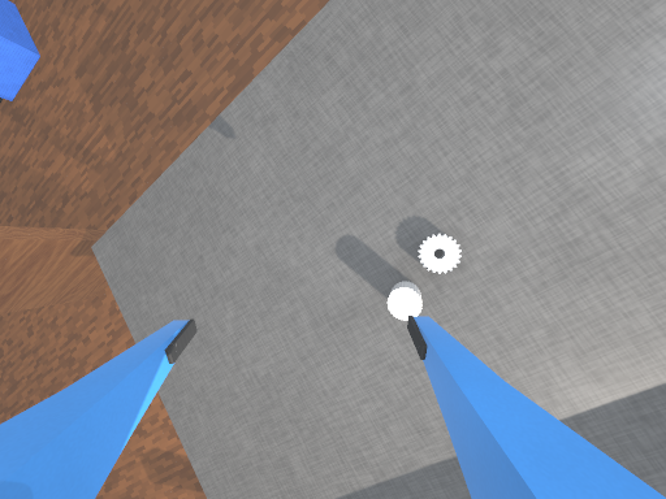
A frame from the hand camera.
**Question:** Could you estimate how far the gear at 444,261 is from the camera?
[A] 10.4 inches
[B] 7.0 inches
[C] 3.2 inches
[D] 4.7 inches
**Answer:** B

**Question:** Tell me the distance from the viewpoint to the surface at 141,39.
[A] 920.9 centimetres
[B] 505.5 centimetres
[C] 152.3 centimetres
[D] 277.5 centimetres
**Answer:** C

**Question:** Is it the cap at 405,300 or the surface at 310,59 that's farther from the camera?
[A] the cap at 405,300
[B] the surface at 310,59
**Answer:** B

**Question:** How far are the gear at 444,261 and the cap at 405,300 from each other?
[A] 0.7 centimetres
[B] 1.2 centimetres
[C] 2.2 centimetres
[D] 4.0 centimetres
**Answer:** D

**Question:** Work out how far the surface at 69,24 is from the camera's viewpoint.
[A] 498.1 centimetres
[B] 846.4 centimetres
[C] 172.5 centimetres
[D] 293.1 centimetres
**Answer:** C

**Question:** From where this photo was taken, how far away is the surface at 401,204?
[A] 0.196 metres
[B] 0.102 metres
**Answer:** A

